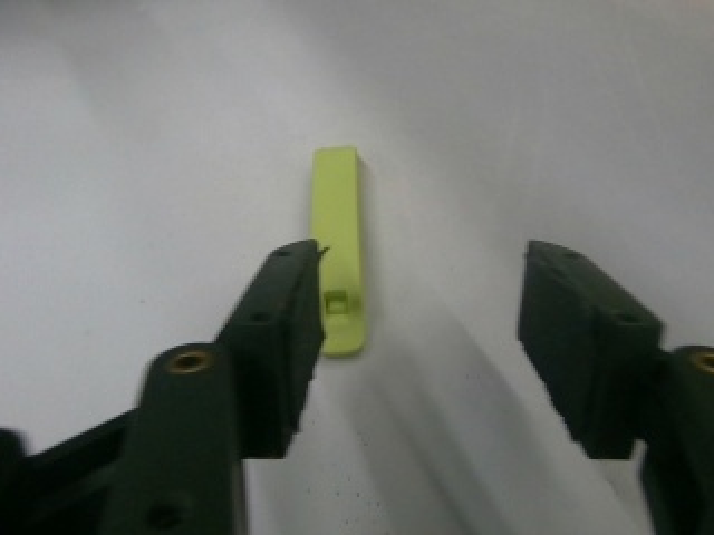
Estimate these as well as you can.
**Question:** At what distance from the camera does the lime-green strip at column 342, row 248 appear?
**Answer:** Approx. 135 millimeters.

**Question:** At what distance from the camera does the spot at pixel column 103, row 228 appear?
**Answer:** Approx. 158 millimeters.

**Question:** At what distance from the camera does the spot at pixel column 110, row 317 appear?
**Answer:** Approx. 142 millimeters.

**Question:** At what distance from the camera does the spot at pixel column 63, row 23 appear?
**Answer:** Approx. 219 millimeters.

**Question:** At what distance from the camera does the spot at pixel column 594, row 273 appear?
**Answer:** Approx. 84 millimeters.

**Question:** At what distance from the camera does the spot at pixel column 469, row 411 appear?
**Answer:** Approx. 115 millimeters.

